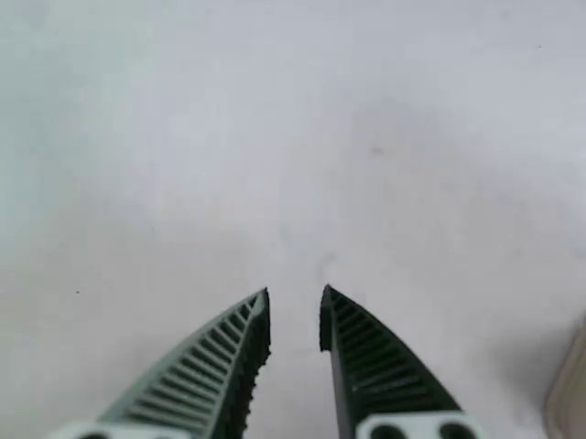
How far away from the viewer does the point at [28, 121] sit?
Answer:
184 millimetres.
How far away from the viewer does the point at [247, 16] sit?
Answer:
201 millimetres.
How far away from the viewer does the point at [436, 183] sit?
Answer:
196 millimetres.
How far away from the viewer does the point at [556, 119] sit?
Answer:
207 millimetres.
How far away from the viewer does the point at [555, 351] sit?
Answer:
190 millimetres.
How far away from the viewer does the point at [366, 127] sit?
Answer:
197 millimetres.
